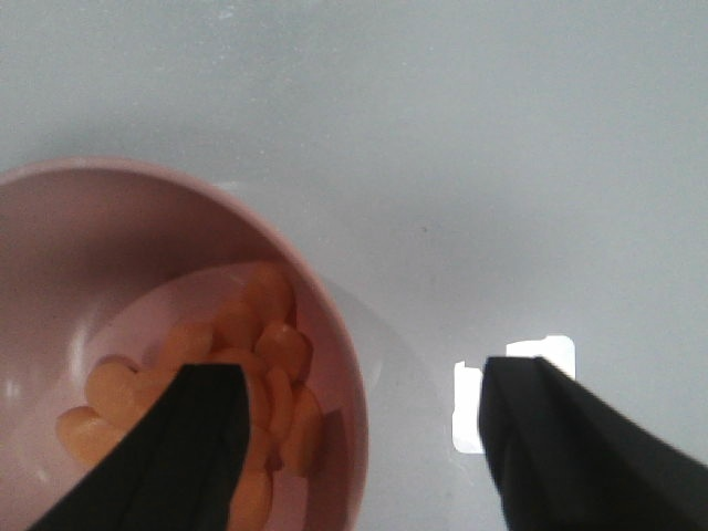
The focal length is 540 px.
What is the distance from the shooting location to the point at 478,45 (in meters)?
0.188

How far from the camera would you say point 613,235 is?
0.613ft

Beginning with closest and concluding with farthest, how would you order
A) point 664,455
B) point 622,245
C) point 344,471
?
point 664,455 → point 344,471 → point 622,245

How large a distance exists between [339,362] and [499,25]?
0.125 metres

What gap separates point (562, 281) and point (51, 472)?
0.614ft

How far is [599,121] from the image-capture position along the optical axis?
7.30 inches

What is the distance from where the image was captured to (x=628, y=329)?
0.188m

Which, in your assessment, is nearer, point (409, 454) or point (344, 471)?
point (344, 471)

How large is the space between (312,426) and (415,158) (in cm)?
9.6

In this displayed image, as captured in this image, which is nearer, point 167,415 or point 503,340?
point 167,415

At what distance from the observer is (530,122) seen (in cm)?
18.7

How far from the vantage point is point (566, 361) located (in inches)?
7.48

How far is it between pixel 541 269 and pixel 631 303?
3.2 cm

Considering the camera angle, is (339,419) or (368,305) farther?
(368,305)

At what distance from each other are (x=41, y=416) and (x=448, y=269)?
6.01 inches

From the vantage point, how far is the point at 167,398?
10.0cm

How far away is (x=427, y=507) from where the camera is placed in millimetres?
197

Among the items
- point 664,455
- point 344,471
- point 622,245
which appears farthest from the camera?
point 622,245

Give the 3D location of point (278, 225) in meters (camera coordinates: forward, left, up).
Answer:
(0.196, 0.026, 0.010)

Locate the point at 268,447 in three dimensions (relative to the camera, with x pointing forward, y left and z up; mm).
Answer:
(173, 26, -62)

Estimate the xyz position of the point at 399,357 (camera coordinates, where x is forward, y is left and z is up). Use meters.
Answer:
(0.195, -0.018, -0.038)

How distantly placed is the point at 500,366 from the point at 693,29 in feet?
0.478

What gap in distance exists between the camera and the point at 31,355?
19.2 centimetres
